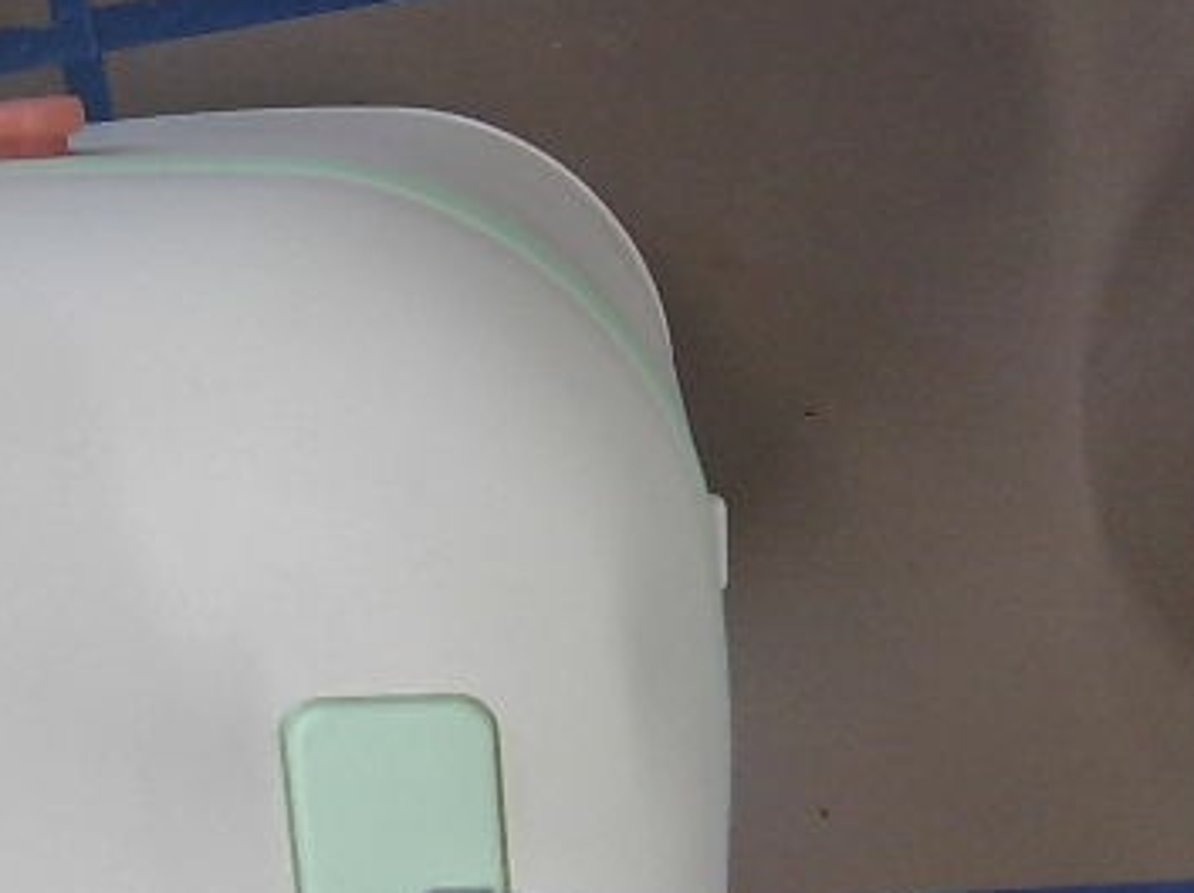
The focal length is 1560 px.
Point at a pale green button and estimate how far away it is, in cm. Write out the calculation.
Pixel: (390, 772)
Opposite edges: (296, 870), (505, 854)
Size in the image = sqrt((505 - 296)^2 + (870 - 854)^2) = 210 px
Real size: about 2.5 cm
Depth = focal length * real size / size in the image = 1560 * 2.5 / 210 = 18.6 cm
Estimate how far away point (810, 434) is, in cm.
35.2
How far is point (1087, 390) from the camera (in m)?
0.340
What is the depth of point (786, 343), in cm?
34.7
